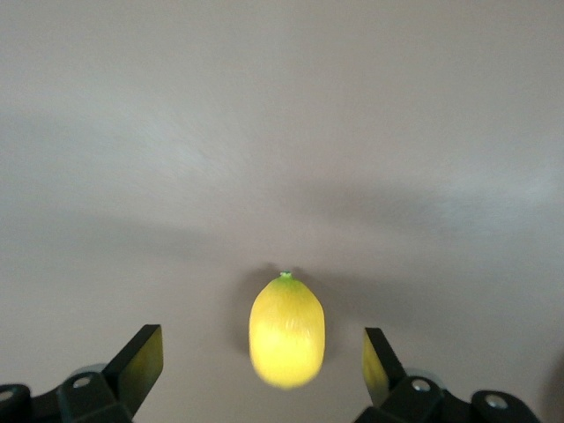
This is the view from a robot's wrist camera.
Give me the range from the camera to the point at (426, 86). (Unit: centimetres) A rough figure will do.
About 29 cm.

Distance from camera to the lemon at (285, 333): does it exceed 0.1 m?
Yes.

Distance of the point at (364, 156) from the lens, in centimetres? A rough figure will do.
It's roughly 30 cm from the lens.

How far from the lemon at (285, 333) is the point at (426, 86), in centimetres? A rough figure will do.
roughly 24 cm

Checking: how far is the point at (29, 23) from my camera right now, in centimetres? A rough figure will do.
That's 29 cm.

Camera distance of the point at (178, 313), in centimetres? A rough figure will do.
The depth is 32 cm.

